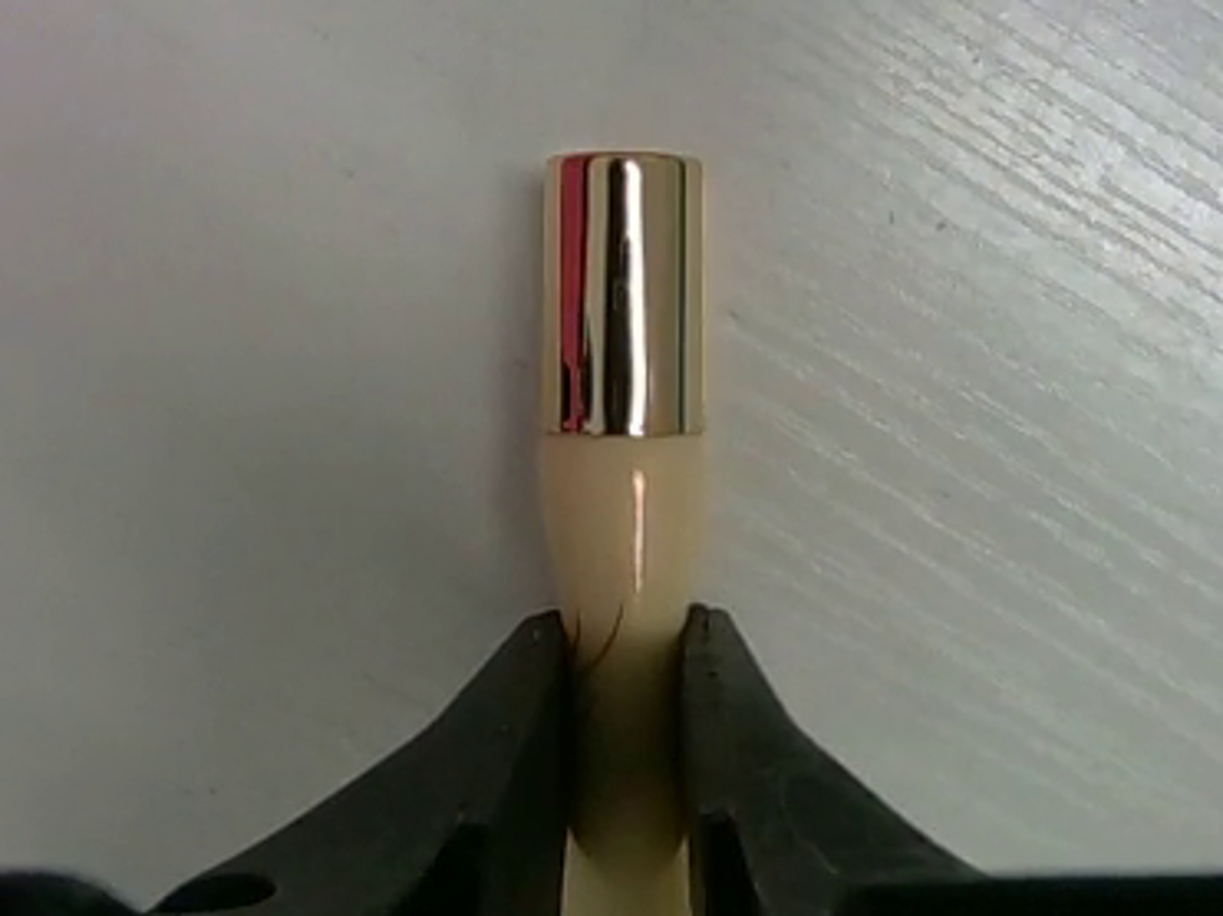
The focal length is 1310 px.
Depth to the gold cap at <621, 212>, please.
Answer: 14.4 centimetres
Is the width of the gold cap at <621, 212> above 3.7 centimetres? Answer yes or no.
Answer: no
